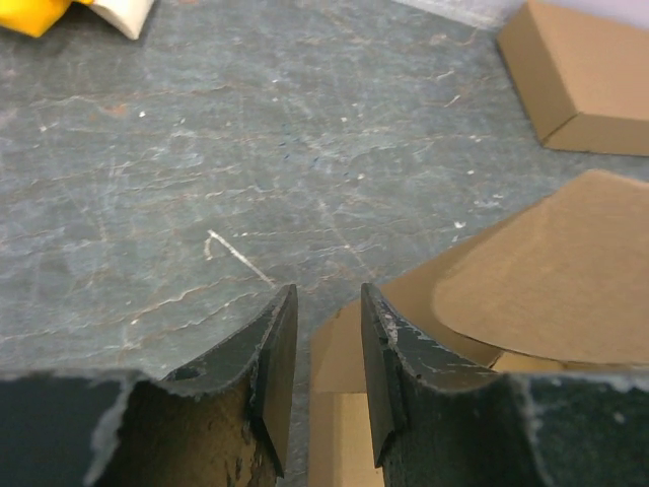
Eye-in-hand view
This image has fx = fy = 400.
the spot at pixel (614, 41) vs the spot at pixel (416, 251) nearer camera = The spot at pixel (416, 251)
the spot at pixel (243, 102) distance to camera = 375mm
sensor-to-spot at pixel (522, 90) distance = 515mm
the spot at pixel (614, 41) to the spot at pixel (602, 93) straight line = 130mm
the spot at pixel (602, 93) depth = 475mm
the spot at pixel (382, 362)-to-spot at pixel (28, 240) depth gap = 190mm
